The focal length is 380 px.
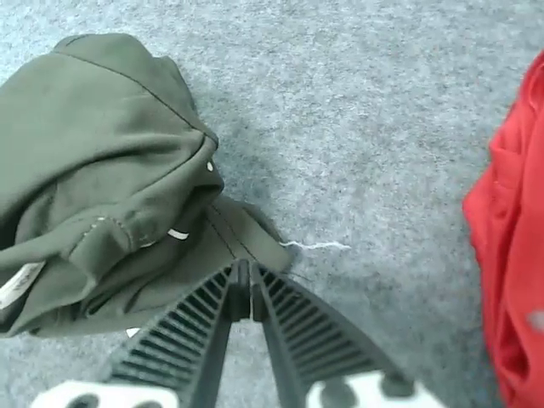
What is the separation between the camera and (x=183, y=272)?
0.173 metres

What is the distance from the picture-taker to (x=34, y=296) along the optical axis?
14.3 cm

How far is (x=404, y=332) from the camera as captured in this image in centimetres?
16.3

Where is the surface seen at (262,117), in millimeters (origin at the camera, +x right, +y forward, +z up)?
(-5, 222, 51)

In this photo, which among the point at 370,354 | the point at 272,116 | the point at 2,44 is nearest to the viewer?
the point at 370,354

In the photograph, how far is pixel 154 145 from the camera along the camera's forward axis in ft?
0.449

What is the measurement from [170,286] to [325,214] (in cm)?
8.1

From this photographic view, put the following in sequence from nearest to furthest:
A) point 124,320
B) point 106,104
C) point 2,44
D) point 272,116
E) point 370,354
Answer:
point 370,354 < point 106,104 < point 124,320 < point 272,116 < point 2,44

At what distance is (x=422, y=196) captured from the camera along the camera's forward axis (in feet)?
0.612

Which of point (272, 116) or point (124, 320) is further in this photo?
point (272, 116)

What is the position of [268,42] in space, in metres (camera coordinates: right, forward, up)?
(-0.002, 0.247, 0.104)

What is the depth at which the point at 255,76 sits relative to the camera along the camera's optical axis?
0.777 ft

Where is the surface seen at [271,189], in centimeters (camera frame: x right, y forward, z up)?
(0.0, 20.1, 0.8)

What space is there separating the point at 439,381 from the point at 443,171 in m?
0.096

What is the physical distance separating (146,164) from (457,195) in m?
0.142

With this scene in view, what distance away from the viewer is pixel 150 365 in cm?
8.4

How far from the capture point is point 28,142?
138 mm

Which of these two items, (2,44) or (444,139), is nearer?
(444,139)

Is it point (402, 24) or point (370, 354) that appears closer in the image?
point (370, 354)

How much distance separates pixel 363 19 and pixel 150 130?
0.555 feet

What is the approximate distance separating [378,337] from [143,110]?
0.132m

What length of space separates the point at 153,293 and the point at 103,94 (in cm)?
8.6

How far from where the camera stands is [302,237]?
0.614 feet
